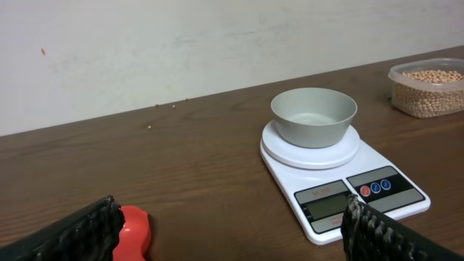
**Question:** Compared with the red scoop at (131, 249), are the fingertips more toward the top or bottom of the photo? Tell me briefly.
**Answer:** The fingertips are closer to the top edge than the red scoop at (131, 249).

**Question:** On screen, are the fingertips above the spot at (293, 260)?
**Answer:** Yes.

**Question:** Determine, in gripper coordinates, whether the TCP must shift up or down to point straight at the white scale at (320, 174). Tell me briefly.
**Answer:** Move down.

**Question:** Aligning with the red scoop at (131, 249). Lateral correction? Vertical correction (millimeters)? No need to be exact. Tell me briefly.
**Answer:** Translate 106 mm to the left and 145 mm down.

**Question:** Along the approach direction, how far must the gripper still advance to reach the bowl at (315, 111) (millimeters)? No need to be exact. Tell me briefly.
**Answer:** 297 mm forward.

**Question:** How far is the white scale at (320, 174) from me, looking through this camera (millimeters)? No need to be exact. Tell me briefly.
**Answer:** The camera is 306 mm from the white scale at (320, 174).

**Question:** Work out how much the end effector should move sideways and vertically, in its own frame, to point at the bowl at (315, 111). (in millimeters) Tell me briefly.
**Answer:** It's 135 mm to the right and 72 mm down.

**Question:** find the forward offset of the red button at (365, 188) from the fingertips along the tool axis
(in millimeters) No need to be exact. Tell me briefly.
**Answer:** The red button at (365, 188) is 154 mm ahead.

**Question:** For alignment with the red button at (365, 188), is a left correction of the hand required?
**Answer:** no

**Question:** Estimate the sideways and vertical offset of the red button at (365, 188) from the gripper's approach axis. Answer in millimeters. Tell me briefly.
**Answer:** It's 159 mm to the right and 116 mm down.

